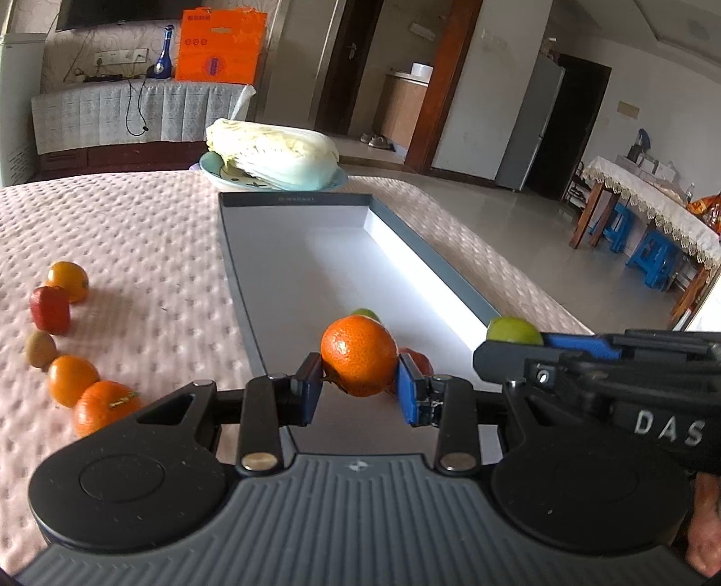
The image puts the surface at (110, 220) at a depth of 28 cm.
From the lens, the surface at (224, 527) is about 4 cm away.
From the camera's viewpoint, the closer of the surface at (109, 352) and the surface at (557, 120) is the surface at (109, 352).
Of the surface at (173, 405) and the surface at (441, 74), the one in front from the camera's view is the surface at (173, 405).
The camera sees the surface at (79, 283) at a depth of 18 cm.
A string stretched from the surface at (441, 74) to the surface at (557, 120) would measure 213 cm.
